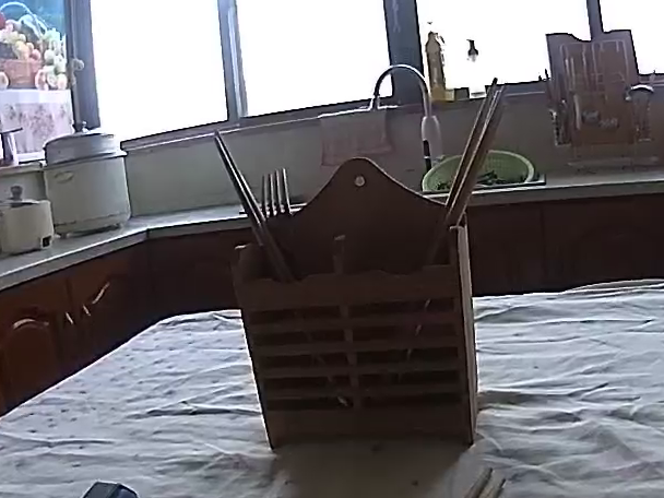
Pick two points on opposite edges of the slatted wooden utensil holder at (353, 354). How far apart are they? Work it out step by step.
True size ≈ 14.6 cm
Edge pixels: (250, 354), (473, 334)
Size in pixels = √((473 − 250)² + (354 − 334)²) = 224 px
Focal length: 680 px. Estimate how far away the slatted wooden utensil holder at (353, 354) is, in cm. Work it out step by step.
Distance from the camera = focal length × true size / size in pixels = 680 × 14.6 / 224 = 44.3 cm
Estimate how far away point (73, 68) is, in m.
2.375
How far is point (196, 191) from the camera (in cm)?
231.2
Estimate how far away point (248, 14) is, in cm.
232.8
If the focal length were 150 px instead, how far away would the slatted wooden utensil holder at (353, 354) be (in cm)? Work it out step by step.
Distance from the camera = focal length × true size / size in pixels = 150 × 14.6 / 224 = 9.8 cm
